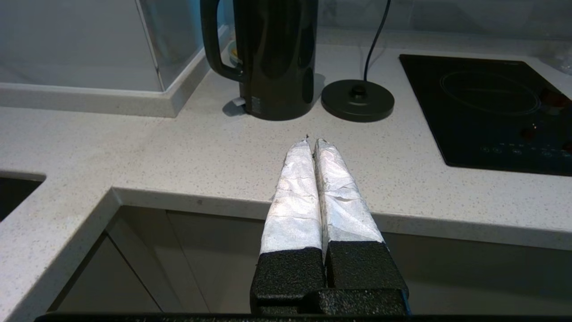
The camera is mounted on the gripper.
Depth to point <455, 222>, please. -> around 36.5 centimeters
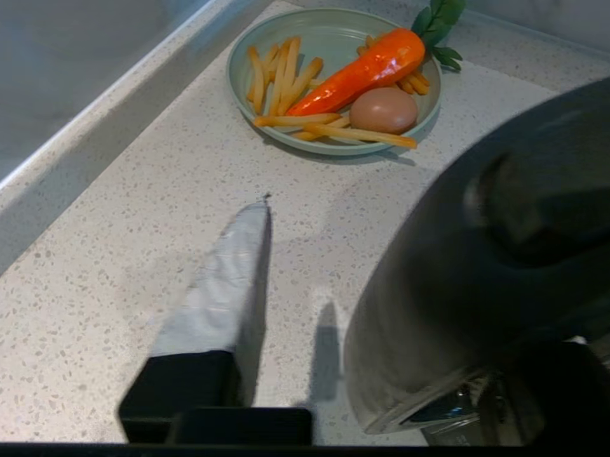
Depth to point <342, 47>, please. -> around 43.8 centimeters
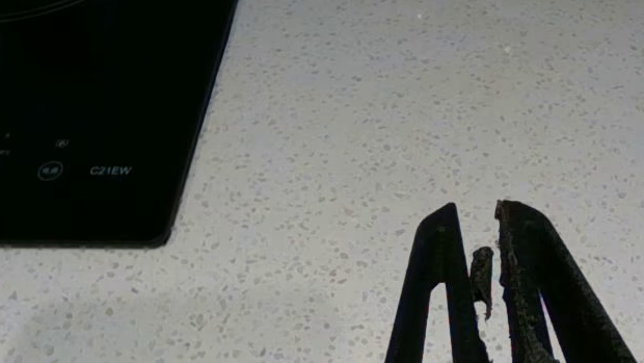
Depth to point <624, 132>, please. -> around 32.3 centimeters
